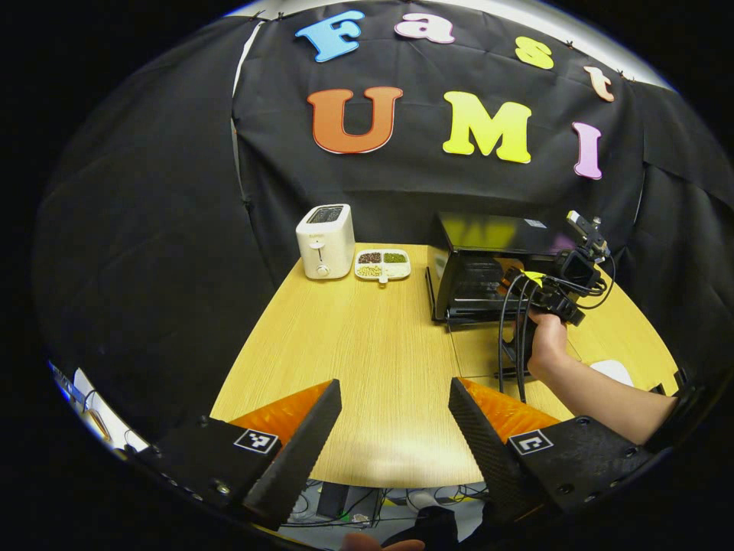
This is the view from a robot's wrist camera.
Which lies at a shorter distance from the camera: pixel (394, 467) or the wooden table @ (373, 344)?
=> pixel (394, 467)
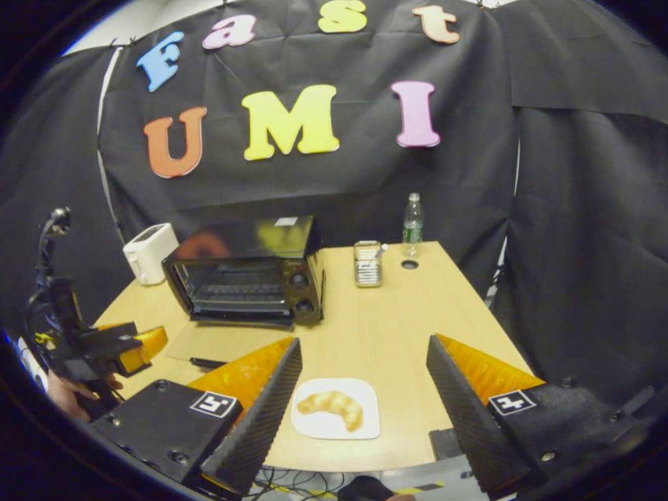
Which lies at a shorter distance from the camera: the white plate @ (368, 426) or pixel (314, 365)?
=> white plate @ (368, 426)
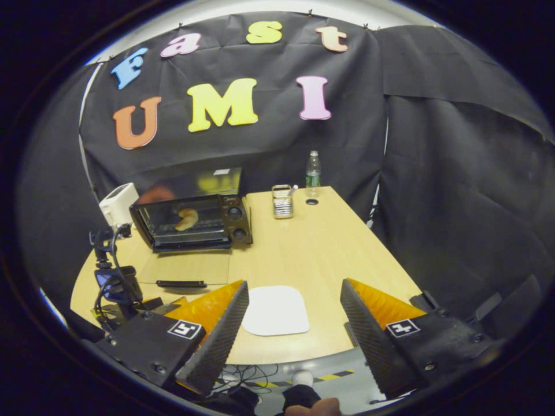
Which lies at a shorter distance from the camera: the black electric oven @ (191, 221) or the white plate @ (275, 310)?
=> white plate
